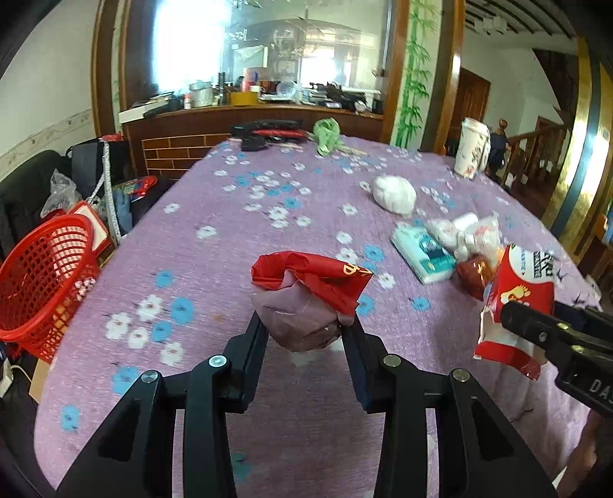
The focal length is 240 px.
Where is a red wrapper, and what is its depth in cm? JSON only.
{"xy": [337, 282], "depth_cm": 10.6}
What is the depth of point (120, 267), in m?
0.196
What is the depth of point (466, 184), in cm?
51.3
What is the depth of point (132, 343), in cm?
14.0
